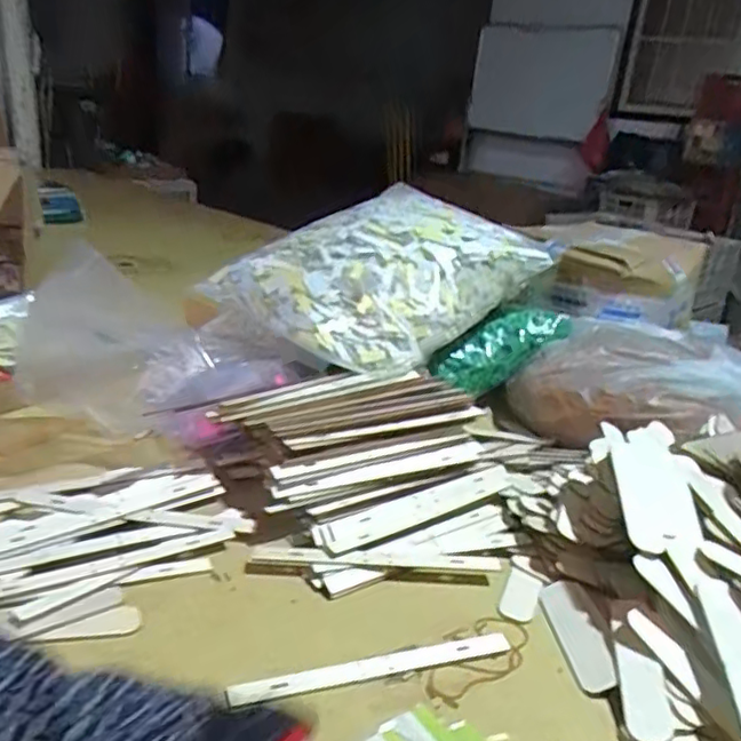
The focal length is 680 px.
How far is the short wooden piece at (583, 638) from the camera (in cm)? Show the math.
Opposite edges: (556, 581), (610, 691)
Real size ≈ 9.1 cm
Size in pixels = √((610 - 556)² + (691 - 581)²) = 123 px
Depth = focal length × real size / size in pixels = 680 × 9.1 / 123 = 50.3 cm
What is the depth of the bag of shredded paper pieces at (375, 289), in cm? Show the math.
Opposite edges: (199, 287), (553, 262)
Real size ≈ 41.6 cm
Size in pixels = √((553 - 199)² + (287 - 262)²) = 355 px
Depth = focal length × real size / size in pixels = 680 × 41.6 / 355 = 79.7 cm
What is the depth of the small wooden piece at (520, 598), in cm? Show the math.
Opposite edges: (529, 574), (512, 621)
Real size ≈ 4.0 cm
Size in pixels = √((529 - 512)² + (621 - 574)²) = 50 px
Depth = focal length × real size / size in pixels = 680 × 4.0 / 50 = 54.4 cm
